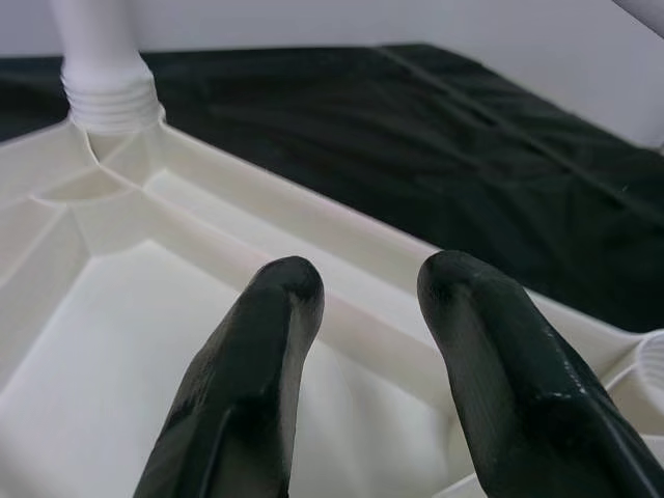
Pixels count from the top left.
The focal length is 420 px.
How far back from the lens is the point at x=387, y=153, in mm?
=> 324 millimetres
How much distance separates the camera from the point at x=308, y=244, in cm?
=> 22.3 centimetres
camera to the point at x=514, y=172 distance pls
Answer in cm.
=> 32.3 centimetres
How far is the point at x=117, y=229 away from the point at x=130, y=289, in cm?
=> 4.1 centimetres
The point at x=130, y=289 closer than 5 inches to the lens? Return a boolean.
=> false
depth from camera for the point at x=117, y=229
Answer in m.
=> 0.219 metres
